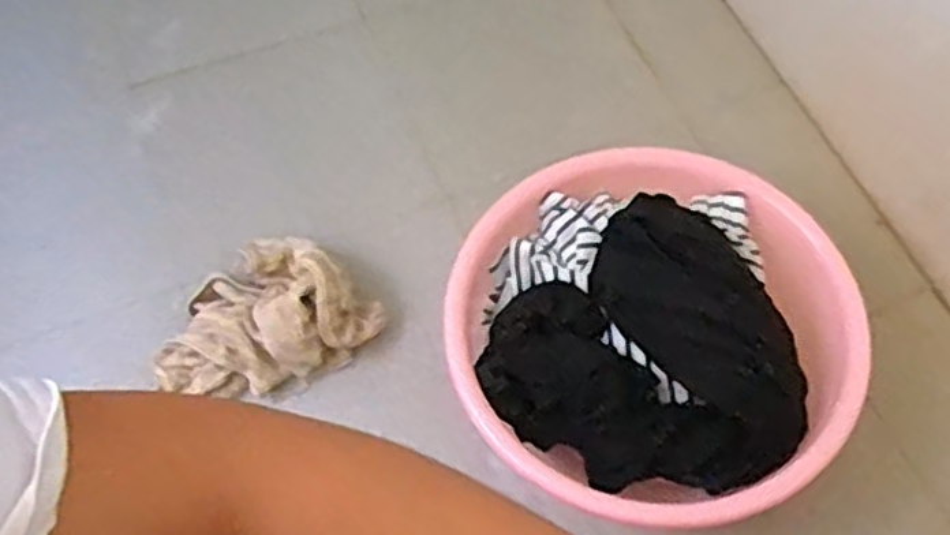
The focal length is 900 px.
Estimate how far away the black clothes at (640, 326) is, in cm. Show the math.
Edge pixels: (475, 363), (801, 366)
True span: about 28.7 cm
Apparent span = sqrt((801 - 475)^2 + (366 - 363)^2) = 326 px
Distance from the camera = focal length * true span / apparent span = 900 * 28.7 / 326 = 79.2 cm
